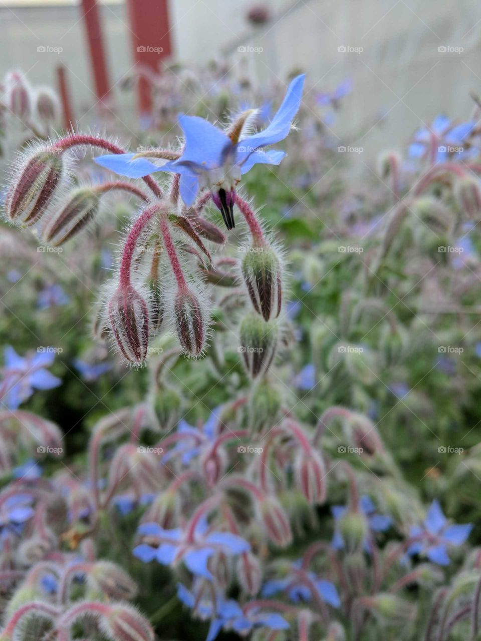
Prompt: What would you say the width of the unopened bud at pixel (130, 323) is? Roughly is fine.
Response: 5 millimeters

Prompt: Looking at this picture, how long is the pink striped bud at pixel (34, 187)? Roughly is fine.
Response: 12 millimeters

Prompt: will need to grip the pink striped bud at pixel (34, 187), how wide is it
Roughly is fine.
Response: 6 millimeters

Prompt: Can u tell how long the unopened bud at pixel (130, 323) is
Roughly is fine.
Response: 11 millimeters

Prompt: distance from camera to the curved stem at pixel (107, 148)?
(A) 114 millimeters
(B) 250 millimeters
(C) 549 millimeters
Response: A

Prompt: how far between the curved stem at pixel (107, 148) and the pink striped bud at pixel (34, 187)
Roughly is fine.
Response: 12 millimeters

